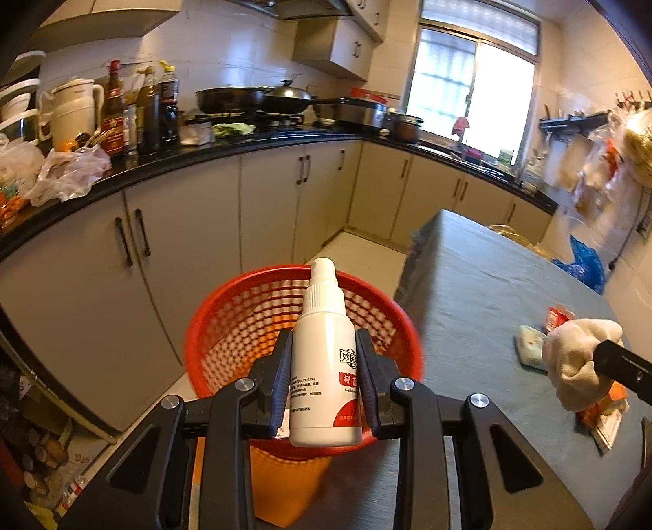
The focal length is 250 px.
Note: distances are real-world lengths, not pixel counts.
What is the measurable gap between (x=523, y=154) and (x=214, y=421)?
2410 millimetres

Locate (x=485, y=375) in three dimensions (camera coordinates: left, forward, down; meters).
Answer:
(-0.161, 0.196, 0.105)

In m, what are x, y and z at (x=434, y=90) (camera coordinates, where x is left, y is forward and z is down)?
(-0.981, 1.645, -1.612)

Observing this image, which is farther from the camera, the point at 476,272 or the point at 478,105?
the point at 478,105

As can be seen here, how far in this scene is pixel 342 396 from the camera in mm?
88

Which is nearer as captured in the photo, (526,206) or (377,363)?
(377,363)

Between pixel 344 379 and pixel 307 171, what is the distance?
1.12m

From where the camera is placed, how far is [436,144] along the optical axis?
1.75 meters

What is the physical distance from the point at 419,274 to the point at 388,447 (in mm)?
329

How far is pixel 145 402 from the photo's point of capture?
0.62 metres

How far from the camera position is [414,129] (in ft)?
5.39

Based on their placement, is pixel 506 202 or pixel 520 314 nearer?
pixel 520 314

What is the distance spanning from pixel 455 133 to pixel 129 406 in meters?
2.36

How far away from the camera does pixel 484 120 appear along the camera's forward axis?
152.0 cm

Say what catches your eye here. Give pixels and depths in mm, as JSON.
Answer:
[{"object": "spray bottle", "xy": [323, 367], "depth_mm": 95}]

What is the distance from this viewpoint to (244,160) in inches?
27.96

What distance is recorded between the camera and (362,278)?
1.51m

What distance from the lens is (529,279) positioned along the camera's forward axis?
386 mm
